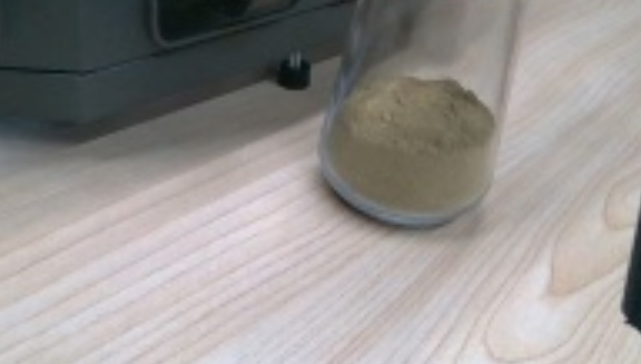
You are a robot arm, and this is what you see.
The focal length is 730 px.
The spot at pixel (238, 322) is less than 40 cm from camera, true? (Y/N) Y.
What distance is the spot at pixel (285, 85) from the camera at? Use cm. 38.4 cm.
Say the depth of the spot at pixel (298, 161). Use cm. 32.5 cm.
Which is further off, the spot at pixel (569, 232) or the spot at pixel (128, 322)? The spot at pixel (569, 232).
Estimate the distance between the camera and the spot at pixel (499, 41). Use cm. 25.5 cm.
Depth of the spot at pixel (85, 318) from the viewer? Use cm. 22.4 cm.
